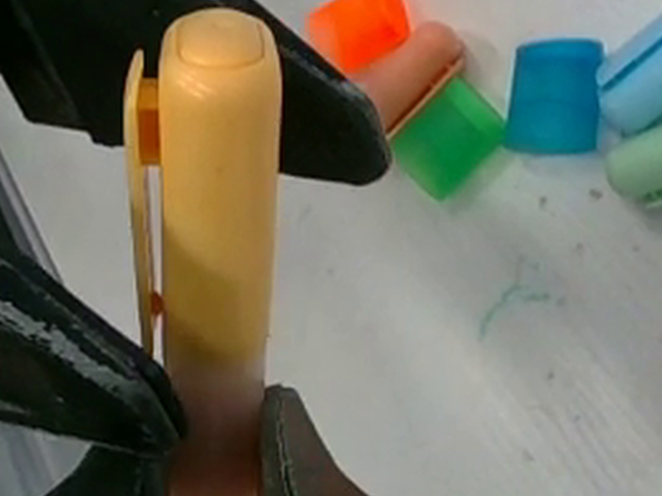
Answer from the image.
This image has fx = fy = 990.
Input: Camera-wise, pixel (x=305, y=242) or pixel (x=112, y=411), which is closer? Use a full sentence.
Output: Looking at pixel (x=305, y=242) and pixel (x=112, y=411), what sits nearer the lens is pixel (x=112, y=411).
Input: which one closer to camera, pixel (x=124, y=429) or pixel (x=320, y=69)? Use a full sentence.
Output: Of pixel (x=124, y=429) and pixel (x=320, y=69), the lower depth value goes to pixel (x=124, y=429).
Input: Need the farther of pixel (x=305, y=248) and pixel (x=517, y=91) from the camera. Use a full sentence.
Output: Comparing how far pixel (x=305, y=248) and pixel (x=517, y=91) are from the camera, the farther is pixel (x=305, y=248).
Input: I'm wondering how far pixel (x=517, y=91) is from pixel (x=305, y=242). Tell me briefly.
Output: Straight-line distance, pixel (x=305, y=242) to pixel (x=517, y=91): 0.093 m.
Input: How far is pixel (x=320, y=69) from pixel (x=112, y=411)? Use a full sentence.
Output: A string stretched from pixel (x=320, y=69) to pixel (x=112, y=411) would measure 0.051 m.
Input: What is the depth value of pixel (x=179, y=3)? Use a full sentence.
Output: The depth at pixel (x=179, y=3) is 0.127 m.
Input: Measure the straight-line distance from pixel (x=305, y=248) to pixel (x=179, y=3). Use a full sentence.
Output: The direct distance between pixel (x=305, y=248) and pixel (x=179, y=3) works out to 0.220 m.
